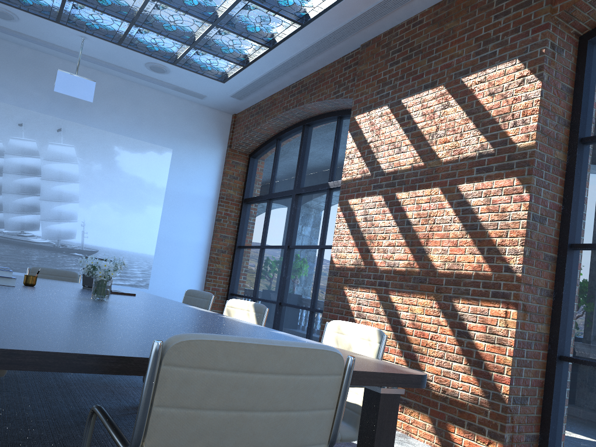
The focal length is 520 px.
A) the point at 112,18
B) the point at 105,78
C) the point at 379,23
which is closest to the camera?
the point at 379,23

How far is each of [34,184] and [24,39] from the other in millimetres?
2025

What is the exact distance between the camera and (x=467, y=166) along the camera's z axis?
4.29 metres

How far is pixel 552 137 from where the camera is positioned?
12.7 ft

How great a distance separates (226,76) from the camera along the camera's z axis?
754cm

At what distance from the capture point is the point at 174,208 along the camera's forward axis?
340 inches

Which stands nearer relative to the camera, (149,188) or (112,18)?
(112,18)

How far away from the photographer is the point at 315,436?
136cm

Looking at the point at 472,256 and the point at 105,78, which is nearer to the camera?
the point at 472,256

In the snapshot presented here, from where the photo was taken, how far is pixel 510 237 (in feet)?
12.5

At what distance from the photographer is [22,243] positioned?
7.48 m

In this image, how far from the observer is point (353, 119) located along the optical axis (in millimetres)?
5875

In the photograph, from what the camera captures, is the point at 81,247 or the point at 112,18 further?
the point at 81,247

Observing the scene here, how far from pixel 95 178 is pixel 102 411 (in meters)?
7.20

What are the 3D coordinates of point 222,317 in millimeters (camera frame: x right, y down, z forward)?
(-509, 492, 3459)

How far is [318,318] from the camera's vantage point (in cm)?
662

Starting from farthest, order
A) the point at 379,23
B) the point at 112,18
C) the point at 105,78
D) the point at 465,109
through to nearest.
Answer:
the point at 105,78, the point at 112,18, the point at 379,23, the point at 465,109

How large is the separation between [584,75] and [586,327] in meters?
1.92

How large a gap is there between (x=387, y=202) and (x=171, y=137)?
483cm

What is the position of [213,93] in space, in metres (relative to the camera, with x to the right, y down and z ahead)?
(-1.36, -2.41, 8.29)

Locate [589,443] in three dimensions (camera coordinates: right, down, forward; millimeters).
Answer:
(2008, 1374, 3547)

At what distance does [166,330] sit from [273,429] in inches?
39.6

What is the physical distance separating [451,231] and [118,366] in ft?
11.4
